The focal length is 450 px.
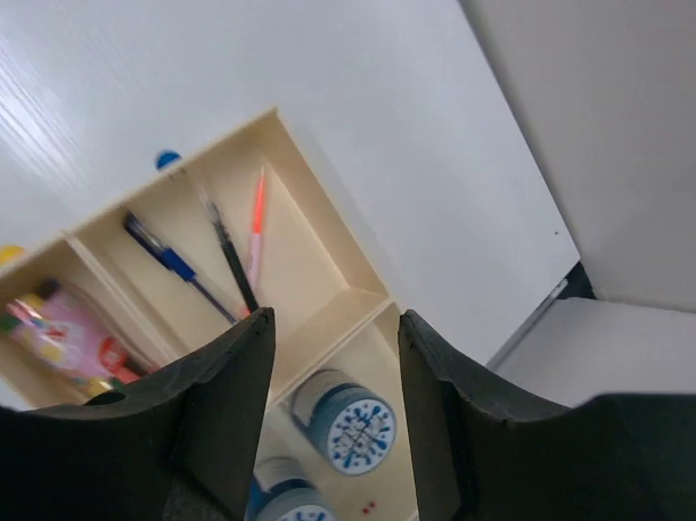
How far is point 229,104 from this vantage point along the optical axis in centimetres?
35.3

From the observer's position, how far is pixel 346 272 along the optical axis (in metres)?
0.387

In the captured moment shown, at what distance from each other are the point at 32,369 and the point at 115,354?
4.5cm

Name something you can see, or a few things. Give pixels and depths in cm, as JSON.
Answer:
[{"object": "orange pen", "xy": [255, 224], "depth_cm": 36.4}, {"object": "blue pen", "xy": [166, 259], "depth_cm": 33.0}, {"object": "black pen", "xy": [229, 259], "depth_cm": 35.4}]

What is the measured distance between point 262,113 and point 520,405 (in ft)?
0.863

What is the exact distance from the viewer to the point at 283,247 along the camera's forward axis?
376 millimetres

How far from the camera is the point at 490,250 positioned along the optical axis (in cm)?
47.9

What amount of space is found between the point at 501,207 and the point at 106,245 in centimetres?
37.9

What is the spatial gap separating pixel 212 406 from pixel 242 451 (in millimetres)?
28

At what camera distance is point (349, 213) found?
0.404 metres

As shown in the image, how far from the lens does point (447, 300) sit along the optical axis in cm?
45.8

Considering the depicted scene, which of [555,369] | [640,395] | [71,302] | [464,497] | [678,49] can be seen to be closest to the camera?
[640,395]

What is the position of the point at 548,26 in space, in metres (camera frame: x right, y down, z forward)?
(0.180, -0.210, 0.396)

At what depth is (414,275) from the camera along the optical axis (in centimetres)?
43.9

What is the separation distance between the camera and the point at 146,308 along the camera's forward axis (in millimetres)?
330

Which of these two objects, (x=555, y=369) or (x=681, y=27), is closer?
(x=681, y=27)

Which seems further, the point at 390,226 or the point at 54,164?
the point at 390,226

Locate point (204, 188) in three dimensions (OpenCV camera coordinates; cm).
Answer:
(-11.1, -5.6, 34.6)
